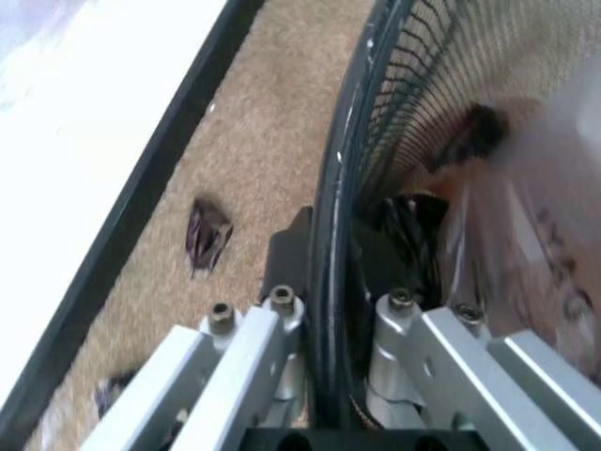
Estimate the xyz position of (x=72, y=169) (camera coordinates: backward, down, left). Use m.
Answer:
(-0.242, -0.036, 0.182)

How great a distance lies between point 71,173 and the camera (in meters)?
0.242

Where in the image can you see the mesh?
[418,77]

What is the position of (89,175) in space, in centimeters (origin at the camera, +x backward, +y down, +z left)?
(-25.8, -3.5, 17.9)

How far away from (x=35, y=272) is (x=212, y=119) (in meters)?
0.211

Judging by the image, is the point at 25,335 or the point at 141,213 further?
the point at 141,213

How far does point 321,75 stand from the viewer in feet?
1.216

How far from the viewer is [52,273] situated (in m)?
0.259

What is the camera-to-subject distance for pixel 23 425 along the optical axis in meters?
0.296

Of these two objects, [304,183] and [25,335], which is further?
[304,183]

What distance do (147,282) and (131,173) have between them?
0.096 meters

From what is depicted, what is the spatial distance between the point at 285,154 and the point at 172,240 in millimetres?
152

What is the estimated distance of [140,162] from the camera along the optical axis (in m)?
0.309

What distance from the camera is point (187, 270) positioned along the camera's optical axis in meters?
0.348

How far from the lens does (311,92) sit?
37.1 centimetres

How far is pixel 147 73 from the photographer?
0.277 metres

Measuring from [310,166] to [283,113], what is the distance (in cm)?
6.2
